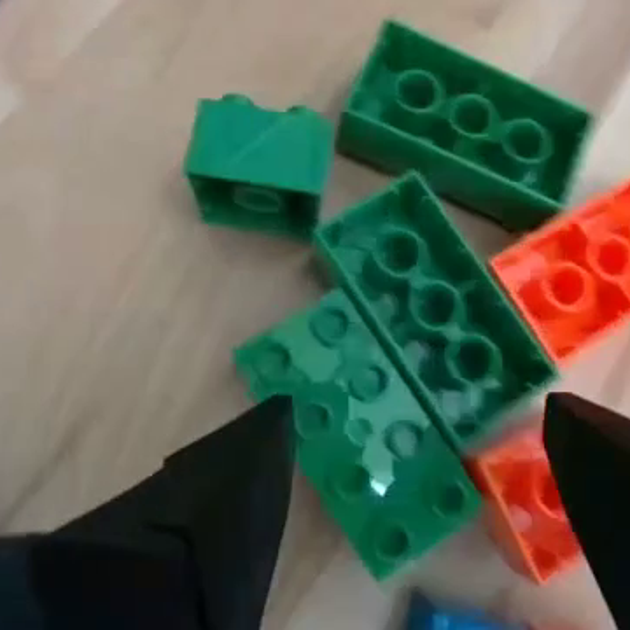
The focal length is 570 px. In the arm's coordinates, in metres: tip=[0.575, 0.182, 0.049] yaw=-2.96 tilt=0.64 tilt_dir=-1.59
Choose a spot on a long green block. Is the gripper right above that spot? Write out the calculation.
Long green block: pixel (436, 314)
Going straight down, the gripper lands at: (397, 425)
Gap right in the image ≈ 0.010 m
Gap up in the image ≈ 0.028 m
Image right, in the arm's axes = (cos(yaw), sin(yaw)) = (cos(-2.96), sin(-2.96)) = (-0.984, -0.181)
Image up, in the arm's axes = (-sin(yaw), cos(yaw)) = (0.181, -0.984)
Move = gap right × image right + gap up × image up = 0.010 × (-0.984, -0.181) + 0.028 × (0.181, -0.984) = (-0.005, -0.029) m
New position = tip + move = (0.575, 0.182) + (-0.005, -0.029) = (0.570, 0.153) m
Length of the move = √((-0.005)² + (-0.029)²) = 0.029 m
Lined up (within 0.02 m)? 0.029 ≥ 0.02, so no
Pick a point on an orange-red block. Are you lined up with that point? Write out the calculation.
Orange-red block: pixel (611, 258)
Going straight down, the gripper lands at: (397, 425)
Gap right in the image ≈ 0.059 m
Gap up in the image ≈ 0.045 m
Image right, in the arm's axes = (cos(yaw), sin(yaw)) = (cos(-2.96), sin(-2.96)) = (-0.984, -0.181)
Image up, in the arm's axes = (-sin(yaw), cos(yaw)) = (0.181, -0.984)
Move = gap right × image right + gap up × image up = 0.059 × (-0.984, -0.181) + 0.045 × (0.181, -0.984) = (-0.050, -0.055) m
New position = tip + move = (0.575, 0.182) + (-0.050, -0.055) = (0.525, 0.127) m
Length of the move = √((-0.050)² + (-0.055)²) = 0.074 m
Lined up (within 0.02 m)? 0.074 ≥ 0.02, so no
